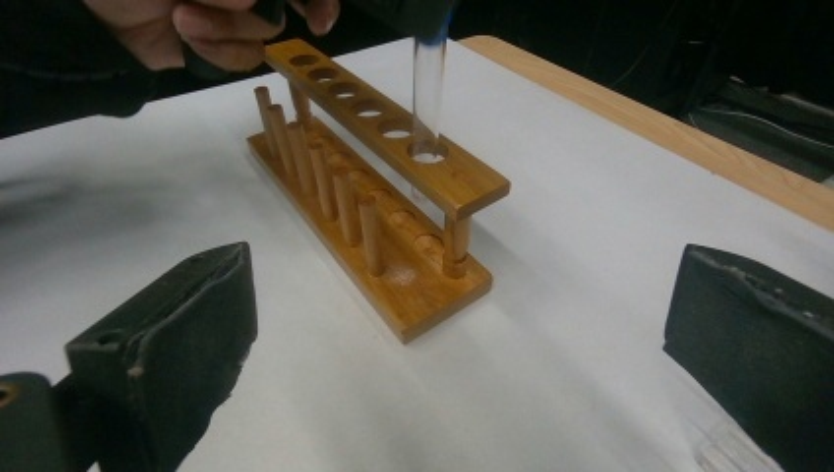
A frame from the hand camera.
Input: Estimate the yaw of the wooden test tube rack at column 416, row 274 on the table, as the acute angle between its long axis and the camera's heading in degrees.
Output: approx. 36°
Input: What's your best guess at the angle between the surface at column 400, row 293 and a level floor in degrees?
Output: approx. 1°
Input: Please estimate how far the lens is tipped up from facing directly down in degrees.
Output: approx. 46°
